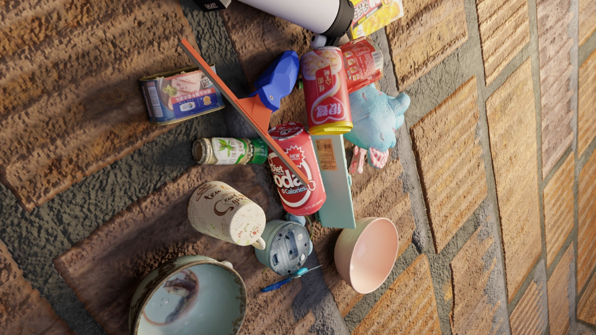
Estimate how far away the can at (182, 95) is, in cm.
54.9
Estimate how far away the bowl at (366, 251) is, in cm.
84.2
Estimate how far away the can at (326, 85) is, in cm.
65.1
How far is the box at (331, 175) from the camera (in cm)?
74.2
